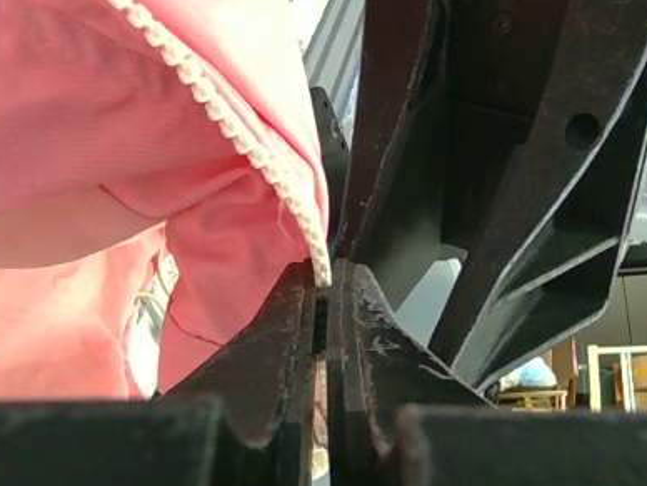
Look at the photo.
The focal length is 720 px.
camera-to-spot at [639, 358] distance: 161.7 inches
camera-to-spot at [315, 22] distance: 22.1 inches
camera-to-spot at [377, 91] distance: 7.1 inches
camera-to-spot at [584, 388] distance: 157.8 inches
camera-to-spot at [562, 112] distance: 6.2 inches
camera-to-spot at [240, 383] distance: 3.3 inches
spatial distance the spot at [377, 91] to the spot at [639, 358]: 172.3 inches
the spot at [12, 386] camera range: 10.3 inches
